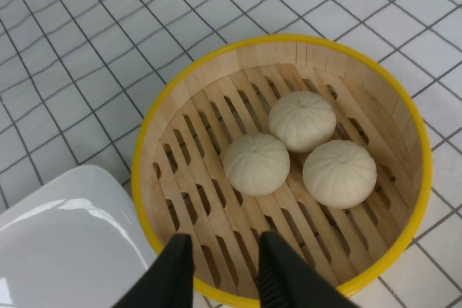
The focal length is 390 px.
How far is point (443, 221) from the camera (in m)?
0.304
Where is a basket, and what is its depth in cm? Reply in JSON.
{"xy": [212, 105], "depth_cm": 37.0}
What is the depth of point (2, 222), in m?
0.369
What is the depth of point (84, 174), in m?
0.366
